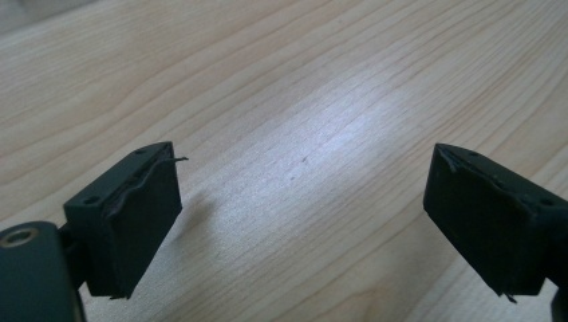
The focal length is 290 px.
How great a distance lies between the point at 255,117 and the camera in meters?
0.131

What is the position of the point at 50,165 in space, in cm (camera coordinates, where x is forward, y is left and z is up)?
(11.8, 9.6, -0.2)

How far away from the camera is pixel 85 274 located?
2.49 inches

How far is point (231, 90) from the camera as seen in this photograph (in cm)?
13.6

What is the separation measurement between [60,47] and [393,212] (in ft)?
0.569

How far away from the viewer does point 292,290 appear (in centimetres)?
10.4

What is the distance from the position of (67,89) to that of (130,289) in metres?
0.109

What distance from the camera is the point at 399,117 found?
0.134 meters

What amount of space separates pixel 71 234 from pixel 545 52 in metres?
0.220

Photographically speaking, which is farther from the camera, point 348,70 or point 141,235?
point 348,70

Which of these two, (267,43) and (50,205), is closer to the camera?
(50,205)

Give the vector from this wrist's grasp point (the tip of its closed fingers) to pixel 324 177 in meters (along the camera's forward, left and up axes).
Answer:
(0.009, -0.007, -0.005)

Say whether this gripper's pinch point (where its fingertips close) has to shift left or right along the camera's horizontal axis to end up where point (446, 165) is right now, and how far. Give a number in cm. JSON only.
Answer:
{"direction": "right", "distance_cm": 3.8}

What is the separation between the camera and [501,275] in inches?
2.66

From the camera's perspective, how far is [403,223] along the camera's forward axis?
11.5cm

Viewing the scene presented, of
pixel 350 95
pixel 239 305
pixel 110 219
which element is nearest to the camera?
pixel 110 219

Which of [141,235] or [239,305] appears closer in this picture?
[141,235]

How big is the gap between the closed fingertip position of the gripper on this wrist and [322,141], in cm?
2.0

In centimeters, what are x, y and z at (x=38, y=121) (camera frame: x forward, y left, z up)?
(12.6, 10.7, 1.7)

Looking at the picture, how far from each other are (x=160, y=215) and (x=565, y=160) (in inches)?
6.64

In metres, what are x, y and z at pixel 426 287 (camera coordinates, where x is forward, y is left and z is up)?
(0.106, -0.052, -0.046)

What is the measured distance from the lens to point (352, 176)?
122mm

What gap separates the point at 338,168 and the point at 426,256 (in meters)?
0.048

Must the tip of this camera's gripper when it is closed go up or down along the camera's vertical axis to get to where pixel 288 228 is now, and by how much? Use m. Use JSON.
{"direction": "down", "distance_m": 0.024}

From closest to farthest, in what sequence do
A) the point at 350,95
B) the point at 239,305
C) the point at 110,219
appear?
the point at 110,219 < the point at 239,305 < the point at 350,95

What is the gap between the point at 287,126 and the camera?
0.426 ft

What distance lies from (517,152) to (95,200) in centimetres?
16.1
